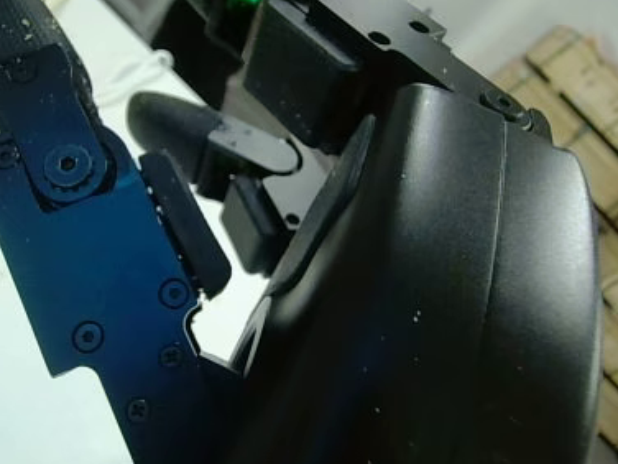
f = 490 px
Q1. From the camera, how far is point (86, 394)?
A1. 25.1 centimetres

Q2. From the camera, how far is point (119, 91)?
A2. 43.1 centimetres

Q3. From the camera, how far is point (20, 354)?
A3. 23.5 centimetres

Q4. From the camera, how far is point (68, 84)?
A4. 7.1 centimetres

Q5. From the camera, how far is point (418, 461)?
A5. 5.4 centimetres

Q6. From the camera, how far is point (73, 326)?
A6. 6.9 centimetres

